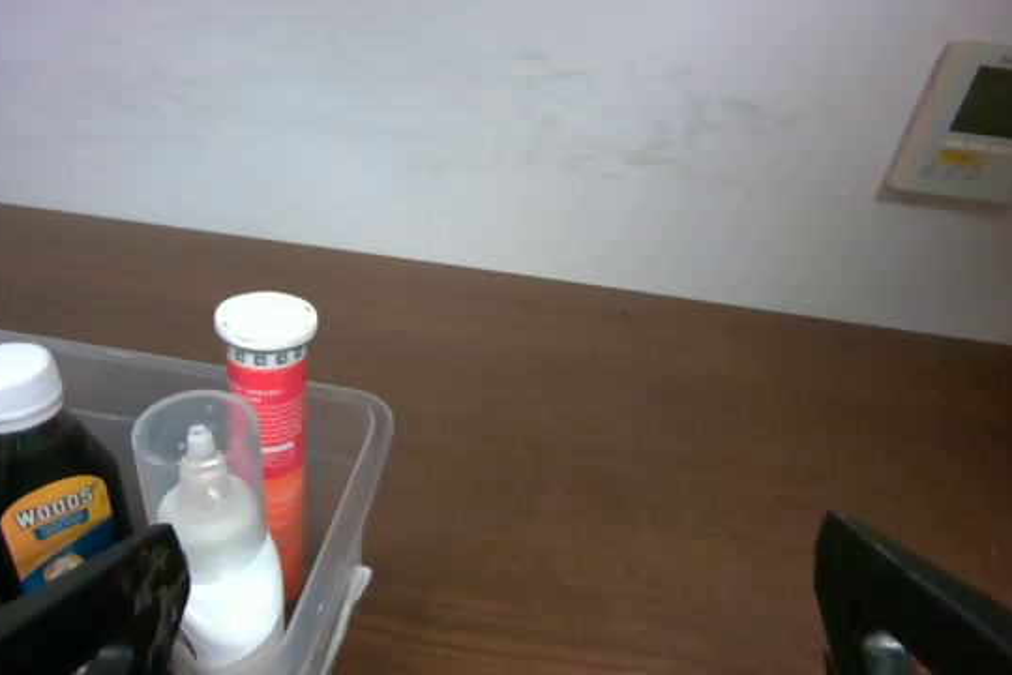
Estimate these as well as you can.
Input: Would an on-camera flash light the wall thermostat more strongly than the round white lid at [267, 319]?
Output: No.
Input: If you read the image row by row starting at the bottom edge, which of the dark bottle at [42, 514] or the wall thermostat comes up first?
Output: The dark bottle.
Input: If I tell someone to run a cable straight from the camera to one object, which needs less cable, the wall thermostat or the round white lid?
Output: The round white lid.
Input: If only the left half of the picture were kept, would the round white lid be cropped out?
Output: No.
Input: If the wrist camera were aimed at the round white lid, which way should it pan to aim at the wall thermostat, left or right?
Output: Right.
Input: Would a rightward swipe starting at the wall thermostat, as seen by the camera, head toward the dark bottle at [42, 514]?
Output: No.
